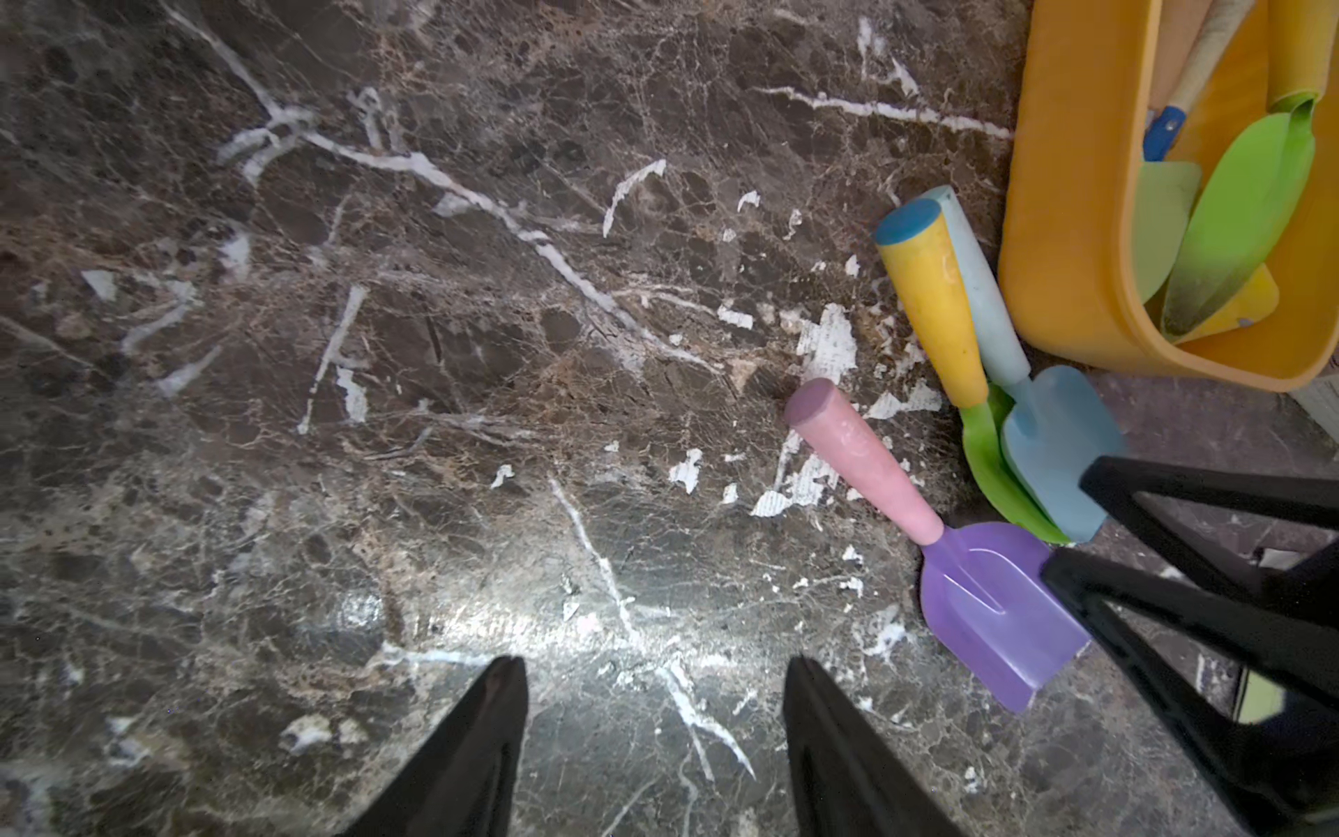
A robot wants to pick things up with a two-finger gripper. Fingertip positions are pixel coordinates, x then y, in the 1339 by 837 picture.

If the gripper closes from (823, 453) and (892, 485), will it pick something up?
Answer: No

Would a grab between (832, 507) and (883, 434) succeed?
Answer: Yes

